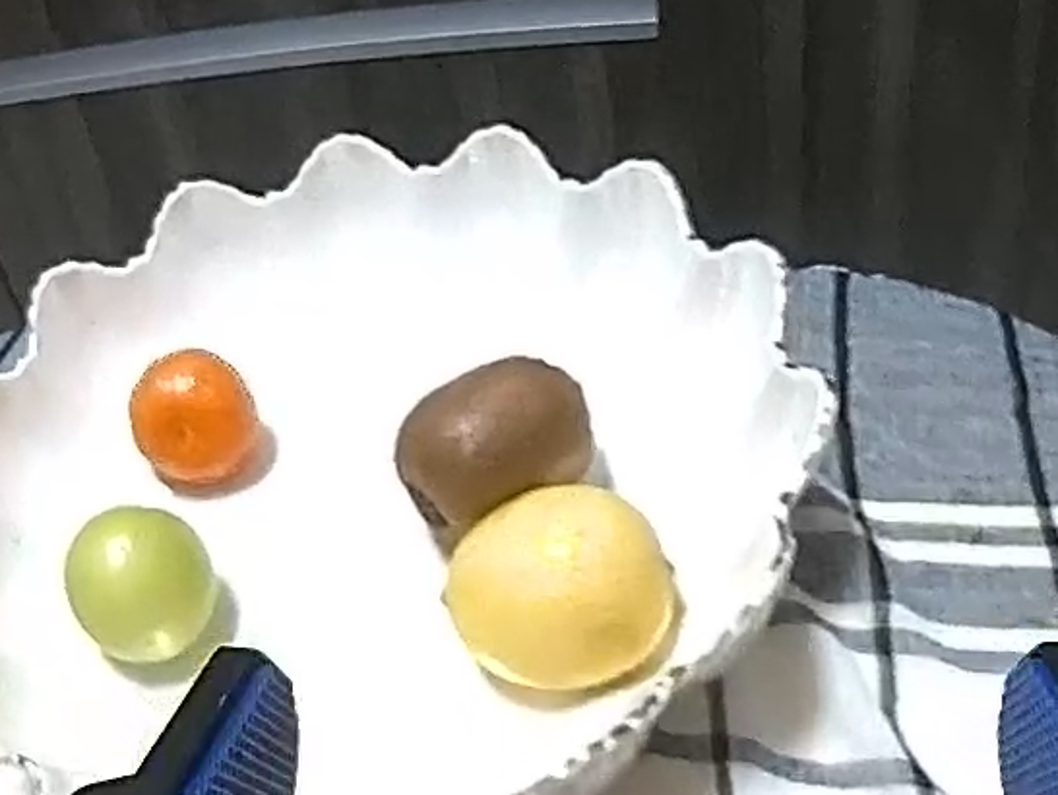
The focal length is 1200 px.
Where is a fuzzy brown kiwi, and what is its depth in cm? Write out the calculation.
Position in the image: (495, 439)
Opposite edges: (405, 488), (584, 396)
Apparent size = sqrt((584 - 405)**2 + (488 - 396)**2) = 201 px
True size ~ 5.9 cm
Depth = focal length * true size / apparent size = 1200 * 5.9 / 201 = 35.2 cm
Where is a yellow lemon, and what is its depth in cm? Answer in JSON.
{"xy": [562, 584], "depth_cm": 30.1}
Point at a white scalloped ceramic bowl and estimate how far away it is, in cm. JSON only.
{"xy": [359, 251], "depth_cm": 43.9}
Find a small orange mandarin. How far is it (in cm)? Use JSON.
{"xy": [194, 419], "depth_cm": 37.7}
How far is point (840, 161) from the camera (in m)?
0.874
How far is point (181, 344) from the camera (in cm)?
41.9
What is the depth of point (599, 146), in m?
0.866
